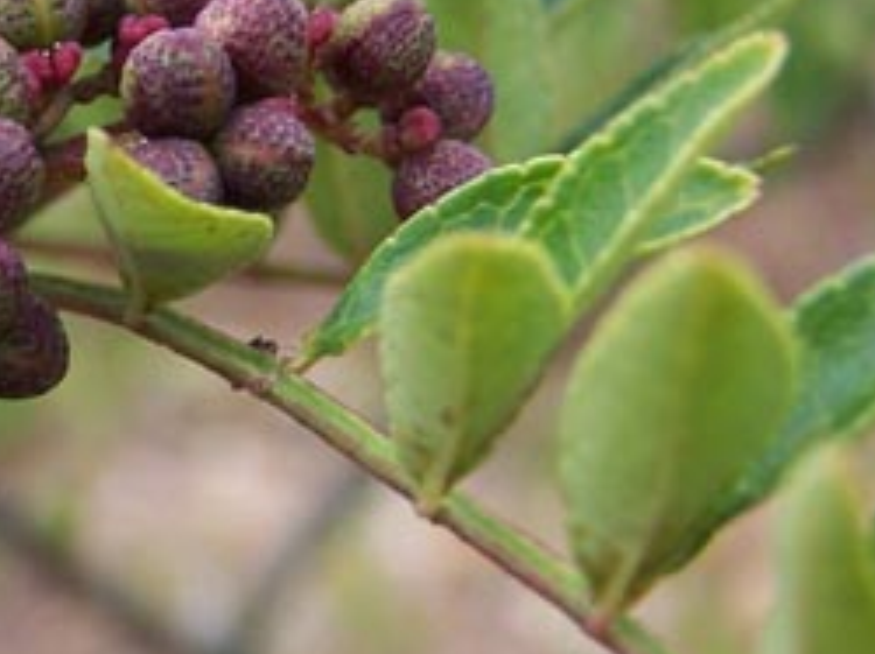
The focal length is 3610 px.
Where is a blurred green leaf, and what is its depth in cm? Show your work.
Location: (666, 417)
Edge pixels: (596, 606), (733, 260)
Size in pixels = sqrt((733 - 596)^2 + (606 - 260)^2) = 372 px
Physical size: about 1.5 cm
Depth = focal length * physical size / size in pixels = 3610 * 1.5 / 372 = 14.6 cm
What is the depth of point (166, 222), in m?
0.153
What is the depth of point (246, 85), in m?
0.165
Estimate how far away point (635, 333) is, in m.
0.139
